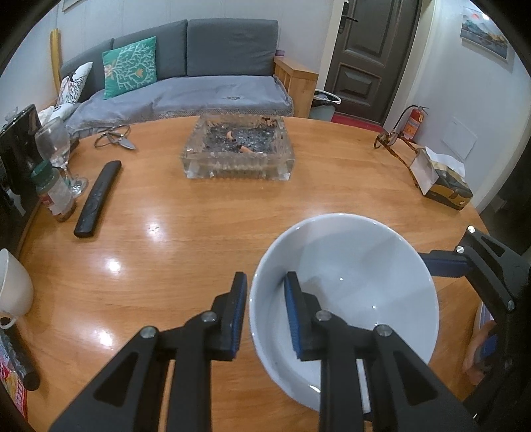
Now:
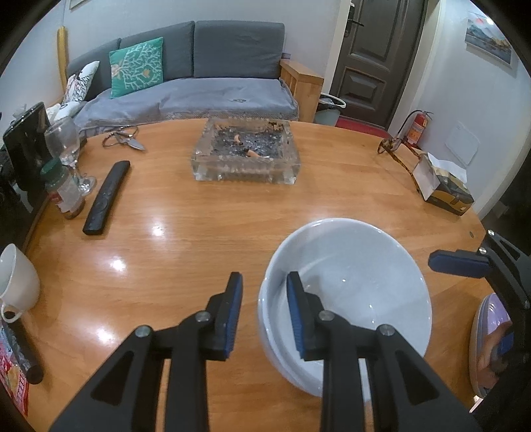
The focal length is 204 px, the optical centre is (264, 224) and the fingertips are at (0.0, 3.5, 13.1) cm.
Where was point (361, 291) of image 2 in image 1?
[360, 289]
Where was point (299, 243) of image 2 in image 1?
[296, 241]
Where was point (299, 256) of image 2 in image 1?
[296, 255]
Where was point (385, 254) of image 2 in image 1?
[385, 249]
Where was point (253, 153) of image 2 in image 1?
[245, 149]
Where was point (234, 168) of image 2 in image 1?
[226, 165]
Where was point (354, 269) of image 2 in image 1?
[353, 266]
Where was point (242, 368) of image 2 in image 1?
[236, 374]
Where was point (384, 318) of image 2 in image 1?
[385, 317]
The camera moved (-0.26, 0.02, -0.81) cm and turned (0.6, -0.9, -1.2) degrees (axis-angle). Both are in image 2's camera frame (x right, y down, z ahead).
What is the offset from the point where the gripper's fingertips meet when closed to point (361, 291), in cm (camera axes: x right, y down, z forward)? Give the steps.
Match in image 1: (360, 289)
Lens distortion: too large to triangulate
Depth by eye ≈ 14.1 cm
Right of the camera ≈ 7.6 cm
Down from the camera ≈ 5.2 cm
From the fingertips = (right, down, depth) − fingertips = (7.6, 5.2, 14.1) − (0.0, 3.5, 13.1) = (7.6, 1.7, 1.0) cm
Between the fingers? no
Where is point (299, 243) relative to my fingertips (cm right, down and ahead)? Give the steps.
Match in image 1: (296, 241)
Lens distortion: small
Corrected for the turn = (296, 241) rotated by (-0.6, 0.9, 1.2) degrees = (299, 244)
Disparity in y = 244 − 243 = 1 px, too small to triangulate
Depth by eye ≈ 12.3 cm
Right of the camera = (x − centre x) × depth / focal length = (299 − 264) × 12.3 / 204 = 2.1 cm
Down from the camera = (y − centre y) × depth / focal length = (243 − 224) × 12.3 / 204 = 1.1 cm
From the fingertips = (right, down, depth) − fingertips = (2.1, 1.1, 12.3) − (0.0, 3.5, 13.1) = (2.1, -2.4, -0.8) cm
Between the fingers? no
